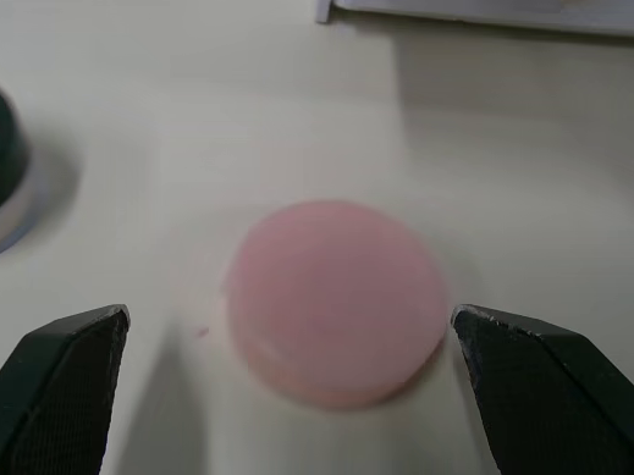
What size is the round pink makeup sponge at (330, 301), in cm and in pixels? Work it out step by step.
Physical size ≈ 4.9 cm
Edge pixels: (237, 255), (432, 352)
Apparent size = √((432 - 237)² + (352 - 255)²) = 218 px
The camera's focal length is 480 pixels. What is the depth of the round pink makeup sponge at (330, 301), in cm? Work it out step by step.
Depth = focal length × physical size / apparent size = 480 × 4.9 / 218 = 10.8 cm
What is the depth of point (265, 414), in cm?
10.5
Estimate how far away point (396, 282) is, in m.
0.110
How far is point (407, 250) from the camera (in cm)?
11.6
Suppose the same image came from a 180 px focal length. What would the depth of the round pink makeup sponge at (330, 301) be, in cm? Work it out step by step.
Depth = focal length × physical size / apparent size = 180 × 4.9 / 218 = 4.0 cm
